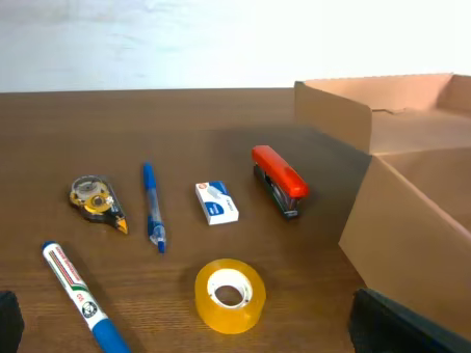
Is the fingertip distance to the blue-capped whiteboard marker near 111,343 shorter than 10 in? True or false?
true
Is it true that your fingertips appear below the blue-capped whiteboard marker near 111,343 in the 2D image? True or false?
false
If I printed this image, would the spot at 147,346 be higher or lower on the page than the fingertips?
lower
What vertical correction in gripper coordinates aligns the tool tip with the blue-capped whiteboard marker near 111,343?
down: 4.9 in
